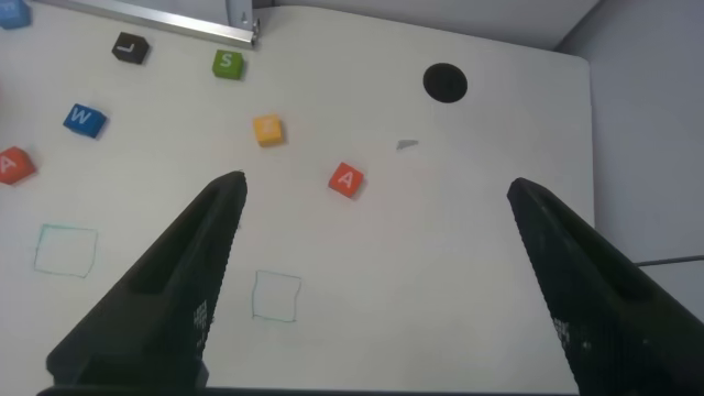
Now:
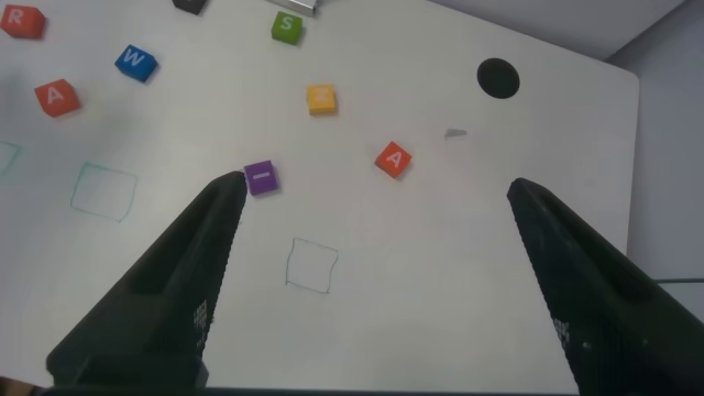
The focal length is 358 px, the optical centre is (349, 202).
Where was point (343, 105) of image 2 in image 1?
[290, 132]
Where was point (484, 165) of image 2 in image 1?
[439, 172]
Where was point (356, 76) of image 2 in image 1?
[302, 101]
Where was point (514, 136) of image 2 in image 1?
[466, 139]
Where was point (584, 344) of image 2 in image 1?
on the gripper
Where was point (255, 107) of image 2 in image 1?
[205, 146]
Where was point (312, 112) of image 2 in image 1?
[261, 144]
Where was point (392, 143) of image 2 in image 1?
[342, 164]
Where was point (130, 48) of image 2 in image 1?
[76, 107]
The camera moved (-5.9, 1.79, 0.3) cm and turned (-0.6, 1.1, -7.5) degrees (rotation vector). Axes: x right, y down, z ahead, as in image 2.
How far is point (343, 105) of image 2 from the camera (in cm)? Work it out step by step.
Same point in image 1: (290, 132)
Lens distortion: small
Corrected for the turn = (290, 132) rotated by (0.6, -1.1, 7.5) degrees = (293, 120)
Shift in x = 293 - 343 = -50 px
Pixels from centre = 293 - 349 = -56 px
Depth = (focal length · move right - pixels from centre · move ahead) / shift = (358 · (-5.9) - (-56) · 0.3) / (-50) = (-2112.2 - (-16.8)) / (-50) = -2095.4 / (-50) = 41.9 cm
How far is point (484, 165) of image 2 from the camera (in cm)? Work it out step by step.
Same point in image 1: (439, 172)
Lens distortion: small
Corrected for the turn = (439, 172) rotated by (0.6, -1.1, 7.5) degrees = (435, 180)
Shift in x = 435 - 484 = -49 px
Pixels from centre = 435 - 349 = 86 px
Depth = (focal length · move right - pixels from centre · move ahead) / shift = (358 · (-5.9) - 86 · 0.3) / (-49) = (-2112.2 - 25.8) / (-49) = -2138 / (-49) = 43.6 cm
